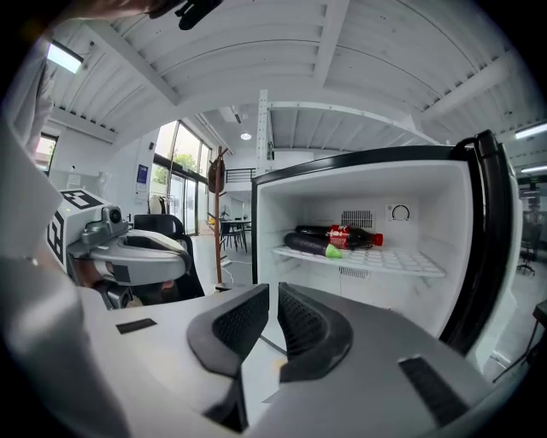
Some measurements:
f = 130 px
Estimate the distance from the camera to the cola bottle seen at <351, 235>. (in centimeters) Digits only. 28
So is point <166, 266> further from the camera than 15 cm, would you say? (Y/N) N
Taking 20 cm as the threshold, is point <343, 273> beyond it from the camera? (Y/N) Y
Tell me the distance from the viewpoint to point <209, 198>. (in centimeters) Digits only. 561
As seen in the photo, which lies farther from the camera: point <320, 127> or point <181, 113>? point <181, 113>
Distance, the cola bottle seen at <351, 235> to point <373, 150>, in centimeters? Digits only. 20
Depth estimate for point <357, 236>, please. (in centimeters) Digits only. 27
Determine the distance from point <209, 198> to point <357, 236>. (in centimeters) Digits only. 627
